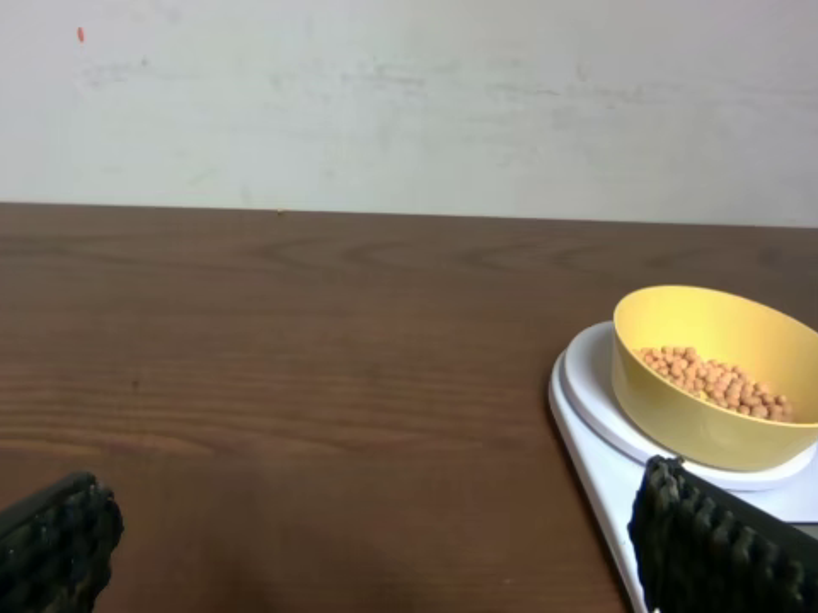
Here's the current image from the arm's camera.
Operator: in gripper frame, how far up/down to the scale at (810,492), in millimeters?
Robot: Go 142 millimeters down.
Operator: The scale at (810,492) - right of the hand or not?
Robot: yes
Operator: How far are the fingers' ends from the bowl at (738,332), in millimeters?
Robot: Looks like 327 millimeters.
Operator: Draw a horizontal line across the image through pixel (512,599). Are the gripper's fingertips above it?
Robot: Yes.
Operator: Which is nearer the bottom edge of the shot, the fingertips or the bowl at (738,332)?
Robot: The fingertips are nearer the bottom of the shot than the bowl at (738,332).
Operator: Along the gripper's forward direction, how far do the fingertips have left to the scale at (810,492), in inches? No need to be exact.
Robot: Approximately 6 inches.
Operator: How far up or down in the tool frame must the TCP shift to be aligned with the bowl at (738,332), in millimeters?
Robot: Go 89 millimeters down.
